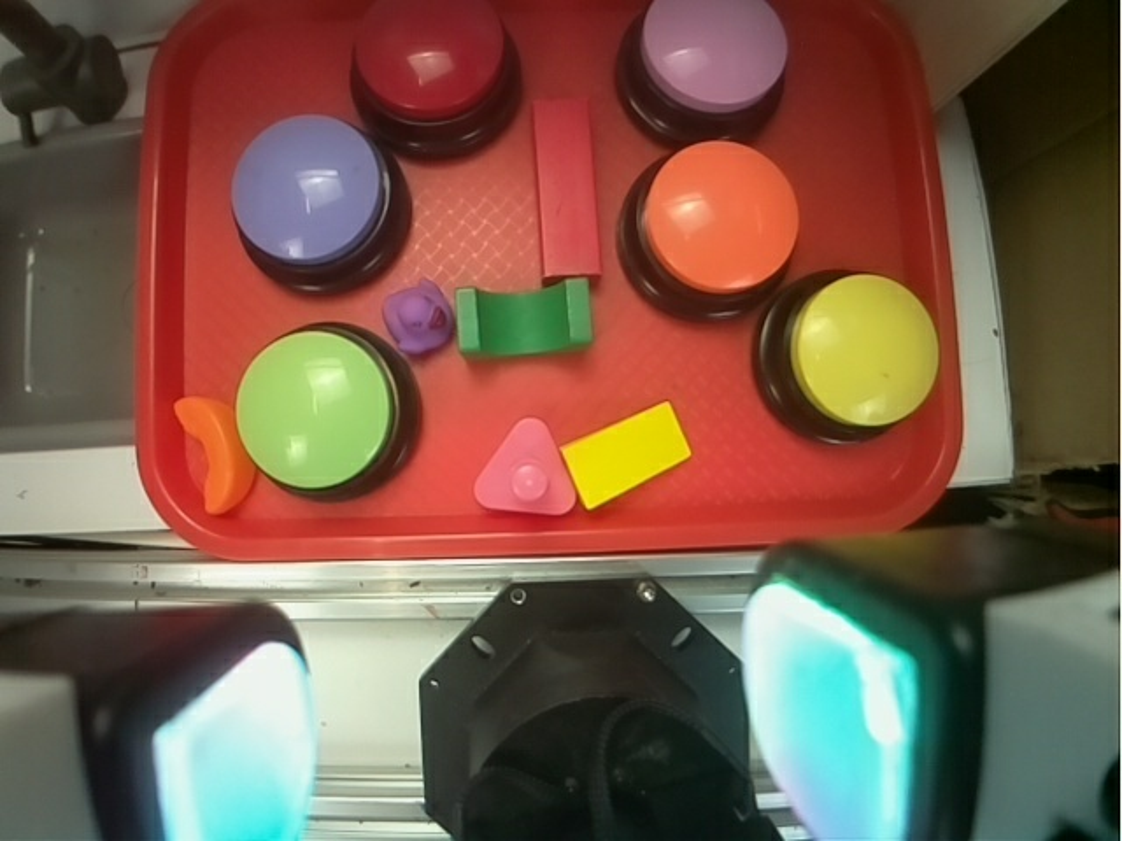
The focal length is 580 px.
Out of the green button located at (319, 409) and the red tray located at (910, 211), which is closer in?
the green button
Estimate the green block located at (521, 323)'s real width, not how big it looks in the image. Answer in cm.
3.1 cm
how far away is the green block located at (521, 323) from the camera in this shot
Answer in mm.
281 mm
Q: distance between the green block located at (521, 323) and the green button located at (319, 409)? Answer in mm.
102 mm
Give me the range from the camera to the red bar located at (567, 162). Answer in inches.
11.1 in
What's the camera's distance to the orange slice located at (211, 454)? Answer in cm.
27.1 cm
